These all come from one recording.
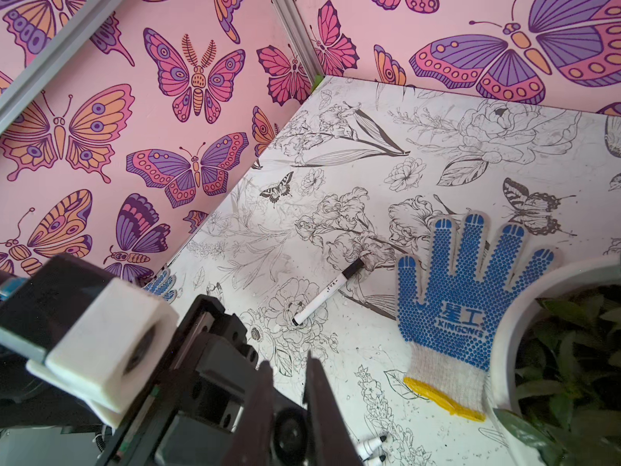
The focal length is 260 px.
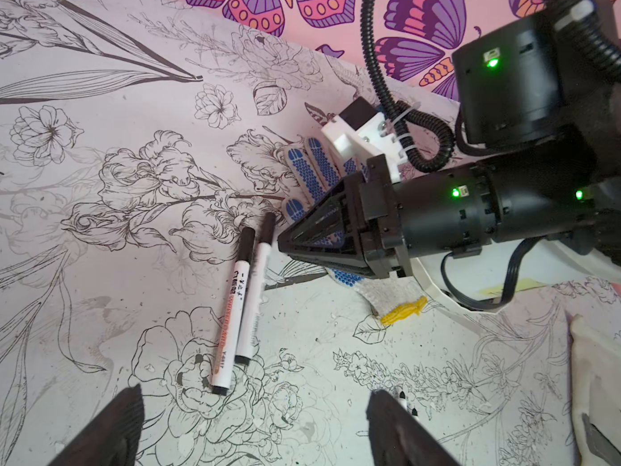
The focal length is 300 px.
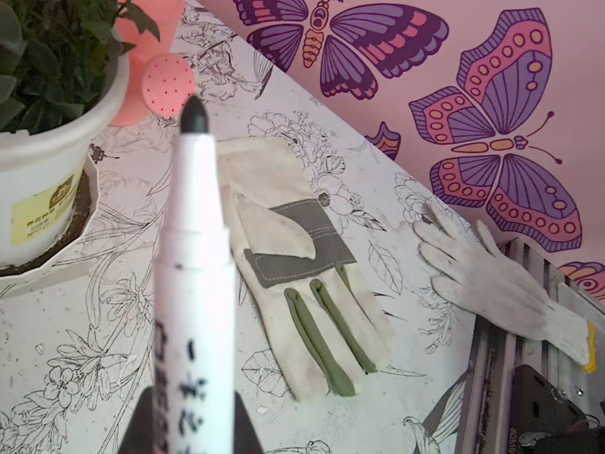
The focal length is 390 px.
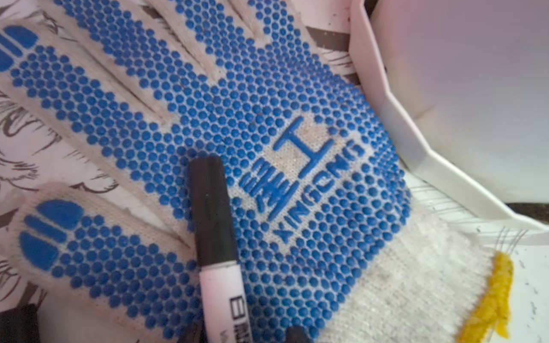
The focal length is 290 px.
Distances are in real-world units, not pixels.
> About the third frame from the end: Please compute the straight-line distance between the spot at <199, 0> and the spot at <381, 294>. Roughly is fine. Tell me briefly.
Close to 44 cm.
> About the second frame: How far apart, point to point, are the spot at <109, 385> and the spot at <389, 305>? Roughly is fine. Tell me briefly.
My estimate is 25 cm.
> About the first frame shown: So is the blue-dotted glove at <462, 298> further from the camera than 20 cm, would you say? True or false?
True.
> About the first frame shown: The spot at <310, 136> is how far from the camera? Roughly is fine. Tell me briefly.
Roughly 60 cm from the viewpoint.
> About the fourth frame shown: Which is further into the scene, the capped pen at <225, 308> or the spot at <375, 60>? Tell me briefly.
That would be the spot at <375, 60>.
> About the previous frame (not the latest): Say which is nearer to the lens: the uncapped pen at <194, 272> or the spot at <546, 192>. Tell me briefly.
Should be the uncapped pen at <194, 272>.
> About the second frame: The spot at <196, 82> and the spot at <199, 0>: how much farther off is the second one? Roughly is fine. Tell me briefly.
By about 6 cm.
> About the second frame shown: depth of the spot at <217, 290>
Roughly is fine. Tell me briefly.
I'd say 25 cm.
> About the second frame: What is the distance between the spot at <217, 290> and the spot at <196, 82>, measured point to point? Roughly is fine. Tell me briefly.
It comes to 24 cm.
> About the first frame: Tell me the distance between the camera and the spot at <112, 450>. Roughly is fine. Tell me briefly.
Maybe 12 cm.
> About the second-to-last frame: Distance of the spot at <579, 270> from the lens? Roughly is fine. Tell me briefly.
Somewhere near 65 cm.
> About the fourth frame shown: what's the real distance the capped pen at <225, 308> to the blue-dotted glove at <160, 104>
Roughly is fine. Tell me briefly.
Straight line: 7 cm.
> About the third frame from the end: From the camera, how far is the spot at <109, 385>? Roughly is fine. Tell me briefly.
The camera is 19 cm from the spot at <109, 385>.
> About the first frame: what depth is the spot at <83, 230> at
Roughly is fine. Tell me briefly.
55 cm from the camera.
